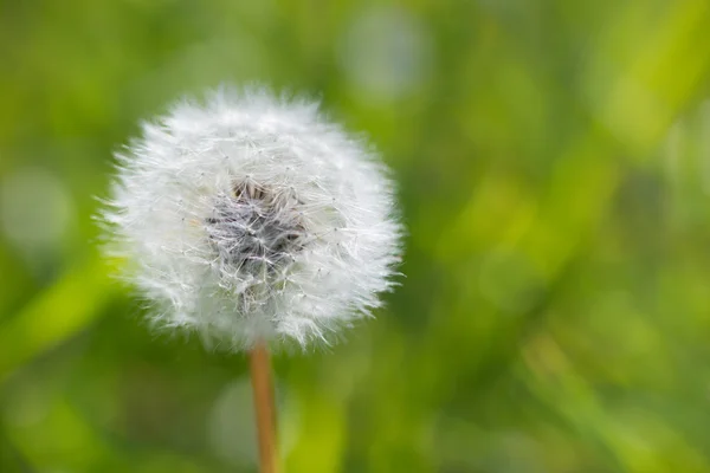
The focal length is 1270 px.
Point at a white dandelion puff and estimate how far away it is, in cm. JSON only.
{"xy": [255, 221], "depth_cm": 18.6}
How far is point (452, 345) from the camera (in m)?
0.25
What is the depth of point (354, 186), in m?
0.20
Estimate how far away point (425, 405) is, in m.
0.24
